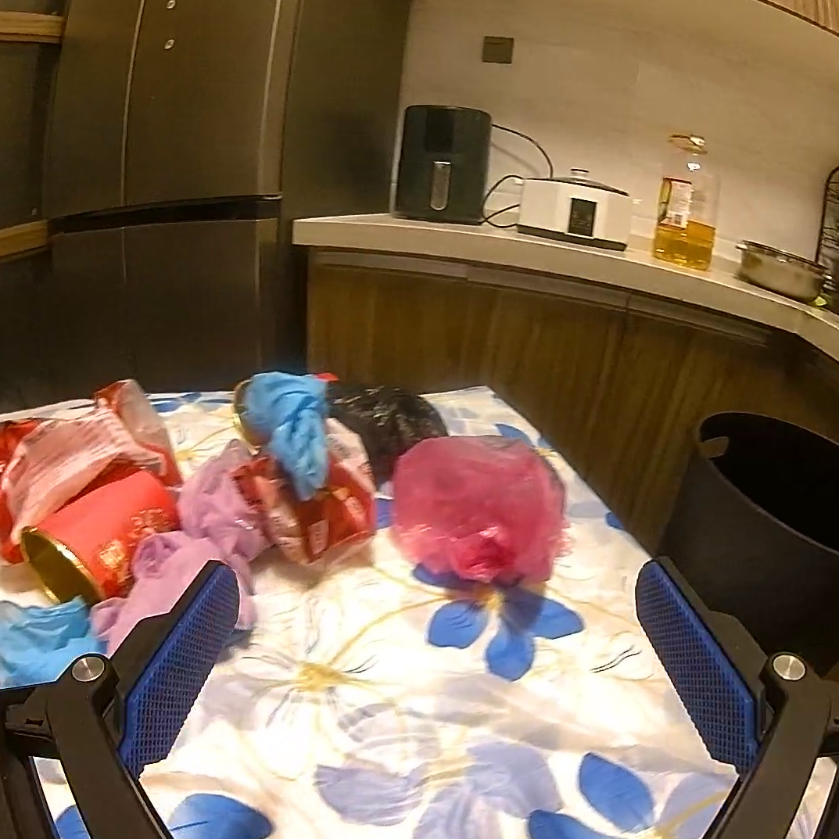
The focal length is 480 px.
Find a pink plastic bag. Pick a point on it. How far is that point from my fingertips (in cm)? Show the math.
Where the fingertips would meet: at (435, 560), depth ≈ 13.1 cm
Pink plastic bag: at (480, 507), depth ≈ 27.1 cm
Ahead = object depth − fingertip depth = 27.1 − 13.1 = 14.0 cm
Right of the fingertips ≈ 2.5 cm
Down from the fingertips ≈ 0.6 cm
Straight-line distance = √(ahead² + right² + down²) = √(14.0² + 2.5² + 0.6²) = 14.2 cm
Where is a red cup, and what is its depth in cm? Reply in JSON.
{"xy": [80, 549], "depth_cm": 18.1}
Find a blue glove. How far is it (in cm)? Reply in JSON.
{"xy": [285, 407], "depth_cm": 24.3}
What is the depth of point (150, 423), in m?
0.291
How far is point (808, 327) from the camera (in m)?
0.653
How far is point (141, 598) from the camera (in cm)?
18.1
